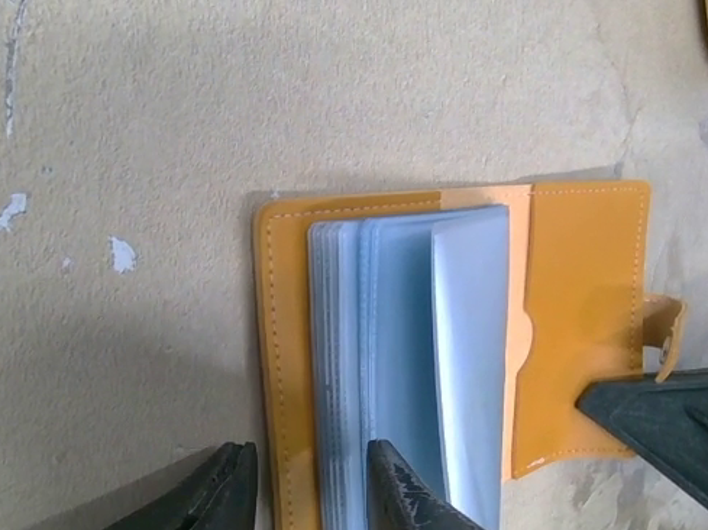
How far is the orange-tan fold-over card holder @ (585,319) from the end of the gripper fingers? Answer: around 0.125 m
